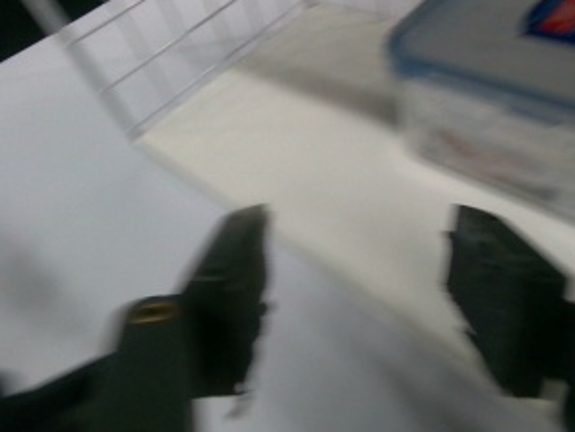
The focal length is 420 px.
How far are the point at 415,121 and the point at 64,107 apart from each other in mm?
264

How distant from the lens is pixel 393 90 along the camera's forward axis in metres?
0.212

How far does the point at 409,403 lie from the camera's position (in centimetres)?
13.3

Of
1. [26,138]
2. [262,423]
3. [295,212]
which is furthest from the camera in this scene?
[26,138]

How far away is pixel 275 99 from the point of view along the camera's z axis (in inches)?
9.08

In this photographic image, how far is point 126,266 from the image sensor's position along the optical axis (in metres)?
0.202

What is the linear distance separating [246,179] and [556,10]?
5.35 inches

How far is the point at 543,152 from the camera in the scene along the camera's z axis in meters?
0.124

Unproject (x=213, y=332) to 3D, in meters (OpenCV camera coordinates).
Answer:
(-0.013, 0.020, 0.075)

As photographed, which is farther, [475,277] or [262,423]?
[262,423]

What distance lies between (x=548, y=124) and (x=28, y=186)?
0.893ft

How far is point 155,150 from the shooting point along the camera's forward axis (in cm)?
23.0

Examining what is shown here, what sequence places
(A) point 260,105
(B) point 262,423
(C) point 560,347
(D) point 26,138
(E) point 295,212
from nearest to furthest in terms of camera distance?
(C) point 560,347, (B) point 262,423, (E) point 295,212, (A) point 260,105, (D) point 26,138

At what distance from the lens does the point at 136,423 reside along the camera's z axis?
0.165ft

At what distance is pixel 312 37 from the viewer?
26.3 cm

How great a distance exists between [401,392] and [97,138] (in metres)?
0.238

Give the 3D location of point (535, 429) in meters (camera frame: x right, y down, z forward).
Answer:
(0.074, 0.064, 0.119)

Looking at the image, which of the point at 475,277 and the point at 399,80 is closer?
the point at 475,277

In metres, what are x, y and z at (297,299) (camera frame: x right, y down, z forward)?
(0.004, 0.033, 0.168)

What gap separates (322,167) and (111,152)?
144 millimetres

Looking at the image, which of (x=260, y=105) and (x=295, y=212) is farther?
(x=260, y=105)

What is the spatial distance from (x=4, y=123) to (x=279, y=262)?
25.9 centimetres

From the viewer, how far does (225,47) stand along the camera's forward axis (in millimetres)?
313
